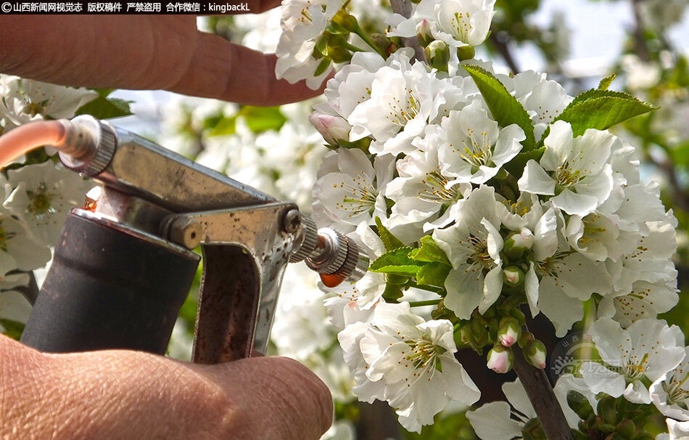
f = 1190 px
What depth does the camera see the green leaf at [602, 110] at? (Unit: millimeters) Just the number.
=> 367
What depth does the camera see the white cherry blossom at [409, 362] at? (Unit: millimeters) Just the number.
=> 369
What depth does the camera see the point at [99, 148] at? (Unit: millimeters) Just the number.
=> 310
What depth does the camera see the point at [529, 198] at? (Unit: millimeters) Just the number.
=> 356
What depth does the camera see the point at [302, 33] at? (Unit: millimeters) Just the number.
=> 414
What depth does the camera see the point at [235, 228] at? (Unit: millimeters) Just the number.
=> 342
